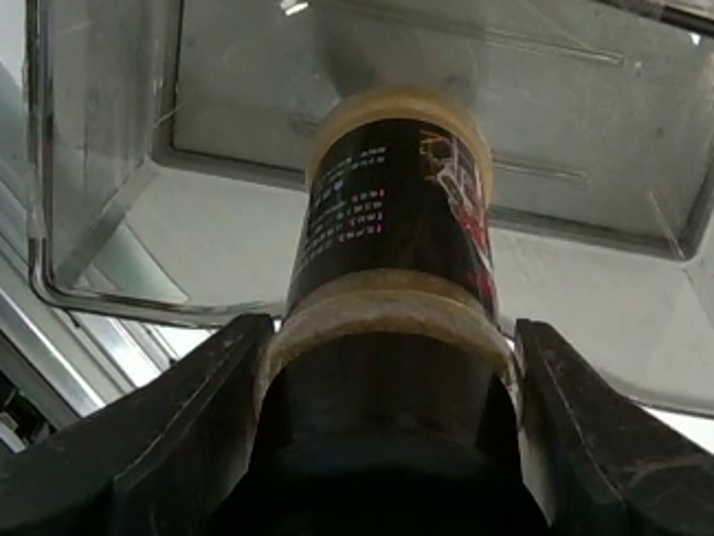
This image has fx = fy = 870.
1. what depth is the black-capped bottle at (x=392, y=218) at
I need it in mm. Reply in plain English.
The camera is 141 millimeters from the black-capped bottle at (x=392, y=218).
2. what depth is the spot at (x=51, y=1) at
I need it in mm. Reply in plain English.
The camera is 150 millimeters from the spot at (x=51, y=1).
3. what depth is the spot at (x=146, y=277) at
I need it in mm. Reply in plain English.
The camera is 250 millimeters from the spot at (x=146, y=277).
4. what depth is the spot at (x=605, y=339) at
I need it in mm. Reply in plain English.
The camera is 248 millimeters from the spot at (x=605, y=339).
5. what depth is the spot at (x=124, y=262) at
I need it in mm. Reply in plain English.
The camera is 248 millimeters from the spot at (x=124, y=262).
